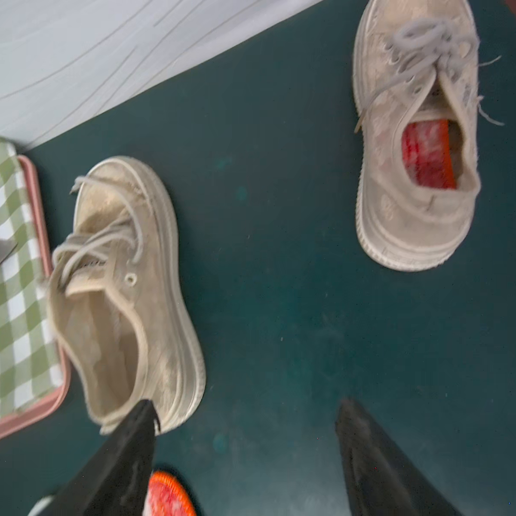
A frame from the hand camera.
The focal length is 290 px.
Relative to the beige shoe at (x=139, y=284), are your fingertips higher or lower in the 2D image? Lower.
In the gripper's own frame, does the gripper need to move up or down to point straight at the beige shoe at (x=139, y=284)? Down.
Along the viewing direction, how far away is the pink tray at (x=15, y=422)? 310 millimeters.
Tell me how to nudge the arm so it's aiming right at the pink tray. 239 millimeters left / 201 millimeters down.
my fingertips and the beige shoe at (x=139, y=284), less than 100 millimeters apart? Nope.
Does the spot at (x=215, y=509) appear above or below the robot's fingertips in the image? Below.
